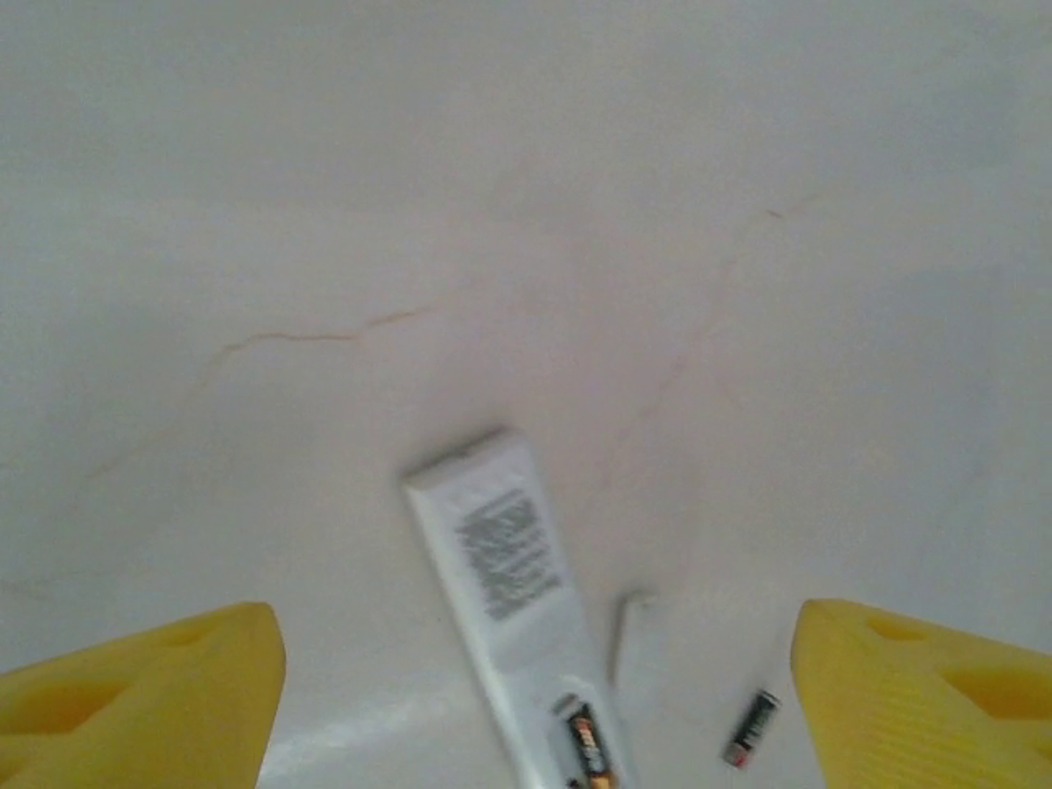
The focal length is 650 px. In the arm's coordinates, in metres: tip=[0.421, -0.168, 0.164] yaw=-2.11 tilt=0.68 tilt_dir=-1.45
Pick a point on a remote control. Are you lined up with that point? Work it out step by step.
Remote control: at (493, 576)
Where the gripper would land if lowered vertically: (307, 483)
Offset right in the image ≈ 0.061 m
Offset up in the image ≈ -0.038 m
Image right, in the arm's axes = (cos(yaw), sin(yaw)) = (cos(-2.11), sin(-2.11)) = (-0.513, -0.858)
Image up, in the arm's axes = (-sin(yaw), cos(yaw)) = (0.858, -0.513)
Move = offset right × image right + offset up × image up = 0.061 × (-0.513, -0.858) + (-0.038) × (0.858, -0.513) = (-0.064, -0.033) m
Goal = tip + move = (0.421, -0.168) + (-0.064, -0.033) = (0.357, -0.201) m
Distance to move = √((-0.064)² + (-0.033)²) = 0.072 m
Lined up (within 0.02 m)? 0.072 ≥ 0.02, so no
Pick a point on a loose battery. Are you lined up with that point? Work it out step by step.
Loose battery: at (752, 729)
Where the gripper would land if lowered vertically: (307, 483)
Offset right in the image ≈ 0.220 m
Offset up in the image ≈ -0.155 m
Image right, in the arm's axes = (cos(yaw), sin(yaw)) = (cos(-2.11), sin(-2.11)) = (-0.513, -0.858)
Image up, in the arm's axes = (-sin(yaw), cos(yaw)) = (0.858, -0.513)
Move = offset right × image right + offset up × image up = 0.220 × (-0.513, -0.858) + (-0.155) × (0.858, -0.513) = (-0.246, -0.109) m
Goal = tip + move = (0.421, -0.168) + (-0.246, -0.109) = (0.175, -0.277) m
Distance to move = √((-0.246)² + (-0.109)²) = 0.269 m
Lined up (within 0.02 m)? 0.269 ≥ 0.02, so no
